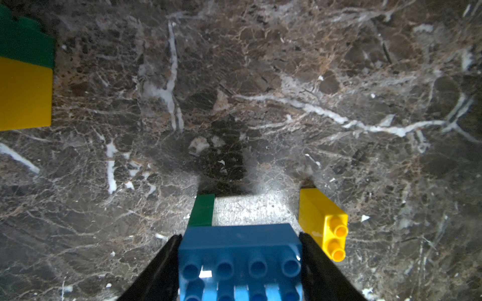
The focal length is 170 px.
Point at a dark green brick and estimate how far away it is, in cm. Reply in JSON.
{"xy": [202, 210], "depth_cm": 12.2}
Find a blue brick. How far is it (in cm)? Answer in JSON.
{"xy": [239, 258], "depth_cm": 7.8}
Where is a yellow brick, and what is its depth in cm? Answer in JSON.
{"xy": [322, 221], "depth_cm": 11.2}
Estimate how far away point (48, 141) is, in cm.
12.6
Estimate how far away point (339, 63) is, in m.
0.130
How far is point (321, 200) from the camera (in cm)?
12.9
